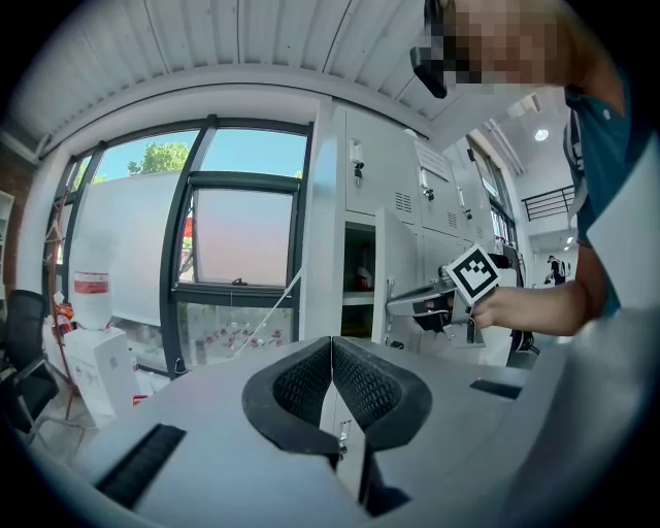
Query: Depth-wise, which is further back, the point at x=385, y=154 or the point at x=205, y=282?
Result: The point at x=205, y=282.
Query: Camera-to-point at x=240, y=158 range in millimetres? Roughly is fine.
Result: 1070mm.
Query: Find the depth of the point at x=260, y=180. In millimetres, please. Roughly is fine.
Result: 1025mm.
Query: What's the straight distance from the point at x=470, y=202 over to the point at x=205, y=282 in millimetres? Roughly is fine.
Result: 1831mm.
